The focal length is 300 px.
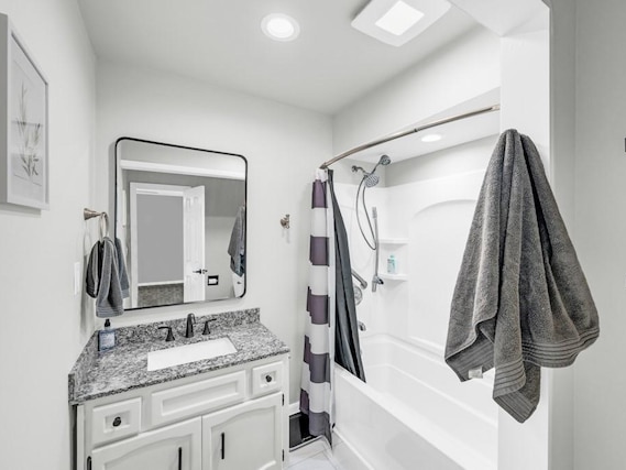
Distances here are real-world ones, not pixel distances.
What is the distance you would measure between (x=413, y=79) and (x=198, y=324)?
6.79ft

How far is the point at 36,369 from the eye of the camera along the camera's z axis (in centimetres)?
91

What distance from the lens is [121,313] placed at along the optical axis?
1.53 meters

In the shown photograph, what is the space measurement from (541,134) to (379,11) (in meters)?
0.94

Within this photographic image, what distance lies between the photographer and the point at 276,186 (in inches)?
92.4

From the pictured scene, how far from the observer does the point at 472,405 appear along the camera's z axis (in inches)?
79.9

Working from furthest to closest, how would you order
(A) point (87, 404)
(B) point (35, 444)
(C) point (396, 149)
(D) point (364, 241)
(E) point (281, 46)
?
(D) point (364, 241) > (C) point (396, 149) > (E) point (281, 46) > (A) point (87, 404) > (B) point (35, 444)

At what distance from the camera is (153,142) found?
194 cm

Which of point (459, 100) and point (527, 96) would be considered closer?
point (527, 96)

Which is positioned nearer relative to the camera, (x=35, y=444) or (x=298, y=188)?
(x=35, y=444)

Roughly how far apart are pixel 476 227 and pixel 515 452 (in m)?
0.74

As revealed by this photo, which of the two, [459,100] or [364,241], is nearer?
[459,100]

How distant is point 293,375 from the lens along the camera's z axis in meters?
2.42

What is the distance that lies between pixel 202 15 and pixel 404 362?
271cm

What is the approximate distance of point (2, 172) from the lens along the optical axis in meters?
0.70

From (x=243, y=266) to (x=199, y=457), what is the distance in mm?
1105

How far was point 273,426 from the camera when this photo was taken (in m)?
1.75

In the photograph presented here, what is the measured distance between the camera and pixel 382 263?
2.75 m

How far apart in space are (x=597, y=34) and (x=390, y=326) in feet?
7.53

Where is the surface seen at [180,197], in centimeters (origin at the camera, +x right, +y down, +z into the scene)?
(-86, -25, 202)

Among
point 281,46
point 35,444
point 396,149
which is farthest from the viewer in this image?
point 396,149

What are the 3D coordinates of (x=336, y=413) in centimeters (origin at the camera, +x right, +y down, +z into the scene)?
(16, 124, 210)

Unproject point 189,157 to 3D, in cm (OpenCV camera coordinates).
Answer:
(-82, -51, 204)
